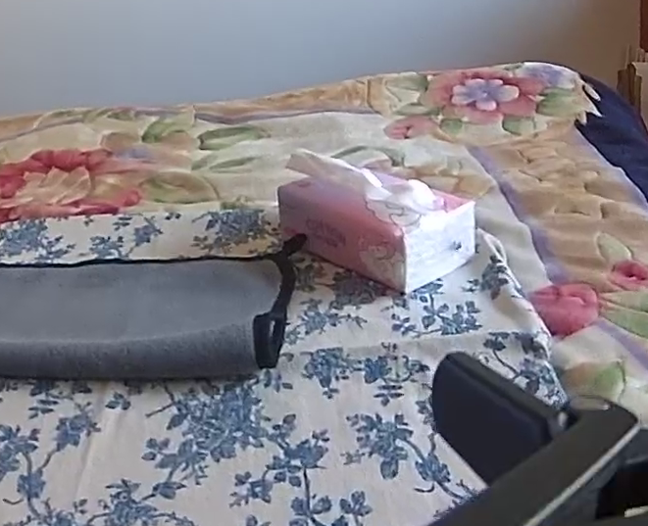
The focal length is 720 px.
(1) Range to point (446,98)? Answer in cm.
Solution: 107.2cm
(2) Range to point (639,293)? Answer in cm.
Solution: 59.4cm
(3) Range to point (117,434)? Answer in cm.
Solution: 42.5cm
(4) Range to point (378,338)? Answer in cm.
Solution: 51.9cm
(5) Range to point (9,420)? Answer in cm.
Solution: 43.2cm
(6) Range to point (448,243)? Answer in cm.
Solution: 58.9cm
